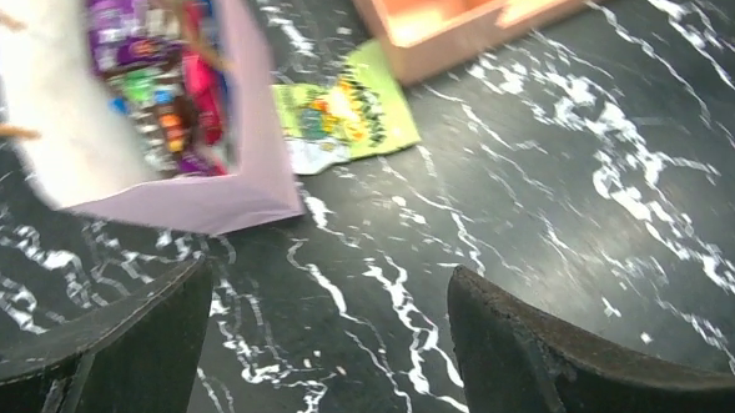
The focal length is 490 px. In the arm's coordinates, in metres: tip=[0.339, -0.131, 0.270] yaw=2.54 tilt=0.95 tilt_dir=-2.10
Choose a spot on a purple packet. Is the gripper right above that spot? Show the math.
Purple packet: pixel (132, 33)
Where the gripper would land: (360, 261)
Error right in the picture ≈ -0.131 m
Error up in the picture ≈ 0.137 m
Picture right, in the arm's axes = (cos(yaw), sin(yaw)) = (cos(2.54), sin(2.54)) = (-0.824, 0.566)
Picture up, in the arm's axes = (-sin(yaw), cos(yaw)) = (-0.566, -0.824)
Move = error right × picture right + error up × picture up = -0.131 × (-0.824, 0.566) + 0.137 × (-0.566, -0.824) = (0.030, -0.187) m
Target = tip + move = (0.339, -0.131) + (0.030, -0.187) = (0.369, -0.318) m
Distance to move = √(0.030² + (-0.187)²) = 0.189 m
Lined up (within 0.02 m)? 0.189 ≥ 0.02, so no
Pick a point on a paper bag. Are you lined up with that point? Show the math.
Paper bag: pixel (87, 167)
Where the gripper would land: (360, 261)
Error right in the picture ≈ -0.141 m
Error up in the picture ≈ 0.051 m
Picture right, in the arm's axes = (cos(yaw), sin(yaw)) = (cos(2.54), sin(2.54)) = (-0.824, 0.566)
Picture up, in the arm's axes = (-sin(yaw), cos(yaw)) = (-0.566, -0.824)
Move = error right × picture right + error up × picture up = -0.141 × (-0.824, 0.566) + 0.051 × (-0.566, -0.824) = (0.087, -0.122) m
Target = tip + move = (0.339, -0.131) + (0.087, -0.122) = (0.426, -0.253) m
Distance to move = √(0.087² + (-0.122)²) = 0.150 m
Lined up (within 0.02 m)? 0.150 ≥ 0.02, so no
